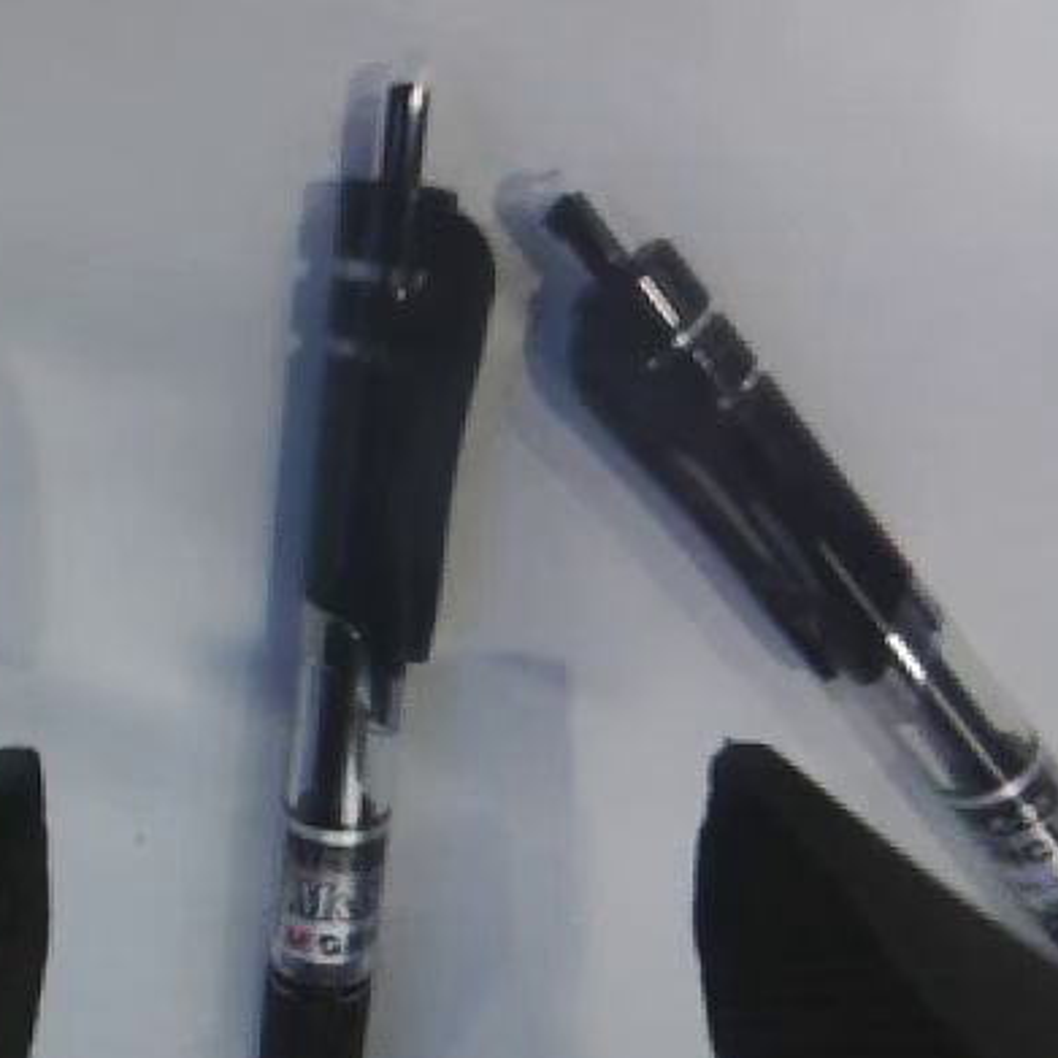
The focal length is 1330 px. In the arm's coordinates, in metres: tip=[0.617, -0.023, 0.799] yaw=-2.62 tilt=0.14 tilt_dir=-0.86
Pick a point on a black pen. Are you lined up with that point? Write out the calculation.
Black pen: pixel (664, 372)
Where the gripper would land: (376, 767)
Gap right in the picture: about 0.027 m
Gap up in the picture: about 0.041 m
Picture right, in the arm's axes = (cos(yaw), sin(yaw)) = (cos(-2.62), sin(-2.62)) = (-0.867, -0.498)
Picture up, in the arm's axes = (-sin(yaw), cos(yaw)) = (0.498, -0.867)
Move = gap right * picture right + gap up * picture up = 0.027 * (-0.867, -0.498) + 0.041 * (0.498, -0.867) = (-0.003, -0.049) m
Target = tip + move = (0.617, -0.023) + (-0.003, -0.049) = (0.614, -0.072) m
Length of the move = sqrt((-0.003)^2 + (-0.049)^2) = 0.049 m
Lined up (within 0.02 m)? 0.049 >= 0.02, so no
